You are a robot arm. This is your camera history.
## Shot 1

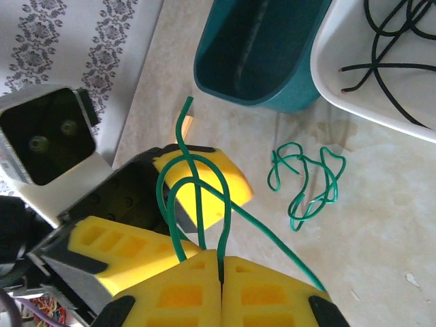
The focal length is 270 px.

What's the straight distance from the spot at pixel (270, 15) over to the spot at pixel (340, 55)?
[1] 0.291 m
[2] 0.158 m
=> [2] 0.158 m
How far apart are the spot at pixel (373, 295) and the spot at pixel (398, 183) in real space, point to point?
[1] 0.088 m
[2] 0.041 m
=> [1] 0.088 m
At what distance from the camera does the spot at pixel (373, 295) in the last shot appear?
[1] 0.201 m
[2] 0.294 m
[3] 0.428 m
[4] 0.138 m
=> [1] 0.201 m
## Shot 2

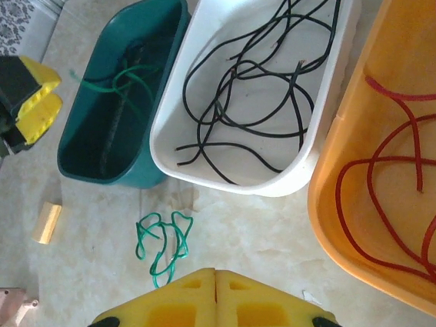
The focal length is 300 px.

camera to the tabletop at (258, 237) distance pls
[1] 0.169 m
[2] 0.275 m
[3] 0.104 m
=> [2] 0.275 m
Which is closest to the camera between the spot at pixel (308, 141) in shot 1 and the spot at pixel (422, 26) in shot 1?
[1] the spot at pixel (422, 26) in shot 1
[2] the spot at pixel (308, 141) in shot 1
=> [1] the spot at pixel (422, 26) in shot 1
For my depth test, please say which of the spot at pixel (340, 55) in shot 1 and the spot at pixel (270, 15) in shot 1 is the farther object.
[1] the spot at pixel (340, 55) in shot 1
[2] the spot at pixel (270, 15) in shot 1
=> [2] the spot at pixel (270, 15) in shot 1
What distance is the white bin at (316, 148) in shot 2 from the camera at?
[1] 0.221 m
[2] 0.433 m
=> [1] 0.221 m
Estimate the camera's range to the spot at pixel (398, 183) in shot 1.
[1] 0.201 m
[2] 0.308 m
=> [1] 0.201 m
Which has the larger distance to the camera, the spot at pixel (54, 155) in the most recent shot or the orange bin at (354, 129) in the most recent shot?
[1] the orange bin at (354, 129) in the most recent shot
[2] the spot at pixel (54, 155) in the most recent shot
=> [2] the spot at pixel (54, 155) in the most recent shot
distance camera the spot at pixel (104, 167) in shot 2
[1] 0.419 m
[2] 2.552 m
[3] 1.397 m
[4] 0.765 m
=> [1] 0.419 m
